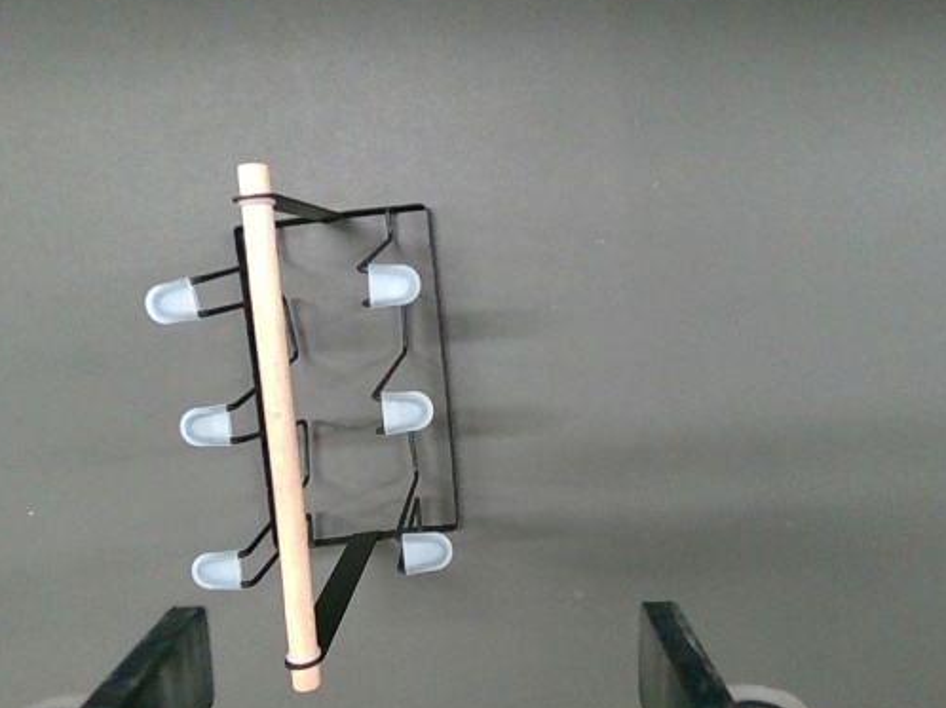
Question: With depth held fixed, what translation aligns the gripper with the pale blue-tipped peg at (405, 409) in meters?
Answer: 0.023 metres left, 0.028 metres up

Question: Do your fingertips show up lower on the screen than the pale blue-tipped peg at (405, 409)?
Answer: yes

